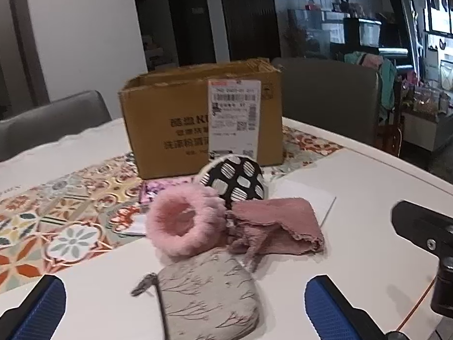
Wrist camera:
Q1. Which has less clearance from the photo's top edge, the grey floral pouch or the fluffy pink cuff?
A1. the fluffy pink cuff

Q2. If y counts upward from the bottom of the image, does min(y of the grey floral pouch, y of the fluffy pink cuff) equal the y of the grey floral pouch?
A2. yes

